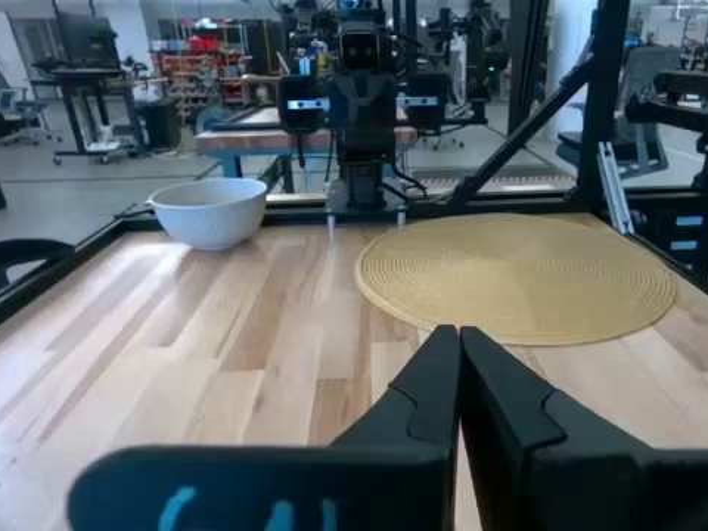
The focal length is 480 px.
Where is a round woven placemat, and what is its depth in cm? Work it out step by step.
Position in the image: (540, 279)
Edge pixels: (358, 263), (675, 296)
Span in the image = √((675 − 358)² + (296 − 263)²) = 319 px
Real span ≈ 36.8 cm
Depth = focal length × real span ÷ span in the image = 480 × 36.8 ÷ 319 = 55.4 cm
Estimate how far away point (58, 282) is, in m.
0.570
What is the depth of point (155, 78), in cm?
425.2
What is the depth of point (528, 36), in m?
3.205
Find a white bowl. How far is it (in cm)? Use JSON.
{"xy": [208, 211], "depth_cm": 61.1}
